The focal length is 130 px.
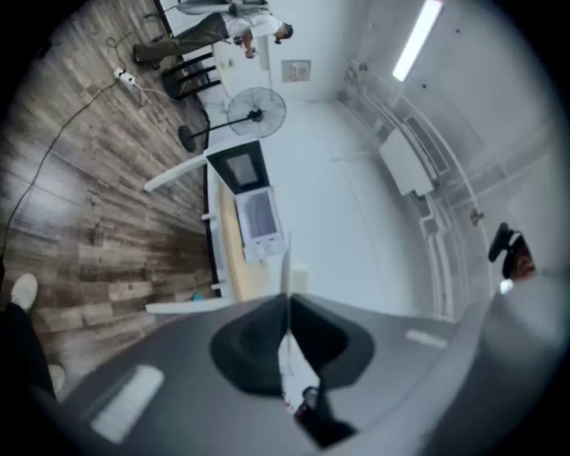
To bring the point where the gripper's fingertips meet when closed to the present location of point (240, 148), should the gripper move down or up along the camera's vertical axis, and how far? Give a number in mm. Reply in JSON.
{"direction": "up", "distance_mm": 377}

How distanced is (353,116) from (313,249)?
9.492 feet

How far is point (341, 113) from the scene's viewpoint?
2188 millimetres

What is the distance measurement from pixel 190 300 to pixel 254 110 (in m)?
2.26

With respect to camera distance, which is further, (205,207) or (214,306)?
(205,207)

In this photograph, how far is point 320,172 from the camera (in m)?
1.86

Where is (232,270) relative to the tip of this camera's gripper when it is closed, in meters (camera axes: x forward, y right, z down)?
(0.468, -0.257, 0.145)

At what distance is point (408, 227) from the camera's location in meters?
1.72

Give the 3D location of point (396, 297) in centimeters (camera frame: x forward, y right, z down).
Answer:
(151.6, 162.7, 102.9)

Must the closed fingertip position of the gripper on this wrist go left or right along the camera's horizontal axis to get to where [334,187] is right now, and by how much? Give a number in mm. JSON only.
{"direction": "right", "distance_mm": 678}

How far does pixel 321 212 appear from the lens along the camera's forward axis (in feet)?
5.68

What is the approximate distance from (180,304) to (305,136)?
2.60 meters

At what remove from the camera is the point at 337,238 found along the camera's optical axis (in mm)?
1672

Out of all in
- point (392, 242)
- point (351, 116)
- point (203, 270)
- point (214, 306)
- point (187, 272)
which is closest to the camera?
point (214, 306)

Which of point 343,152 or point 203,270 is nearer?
point 203,270

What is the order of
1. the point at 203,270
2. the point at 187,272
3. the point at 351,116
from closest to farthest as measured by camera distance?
1. the point at 187,272
2. the point at 203,270
3. the point at 351,116

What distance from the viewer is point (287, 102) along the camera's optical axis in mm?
2204

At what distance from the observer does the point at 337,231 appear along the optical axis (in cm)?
169.0

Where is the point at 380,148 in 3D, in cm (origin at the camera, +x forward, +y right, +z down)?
(171.3, 151.8, -127.5)

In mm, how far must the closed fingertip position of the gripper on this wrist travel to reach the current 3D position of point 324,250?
1619

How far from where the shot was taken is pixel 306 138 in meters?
2.00

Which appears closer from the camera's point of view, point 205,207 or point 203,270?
point 203,270

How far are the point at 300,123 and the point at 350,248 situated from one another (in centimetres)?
229.0

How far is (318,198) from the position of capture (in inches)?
69.75

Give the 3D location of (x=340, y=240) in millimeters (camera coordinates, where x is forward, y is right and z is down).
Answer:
(1667, 705, 165)

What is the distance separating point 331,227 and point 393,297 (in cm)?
140.8

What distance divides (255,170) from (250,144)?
17.1cm
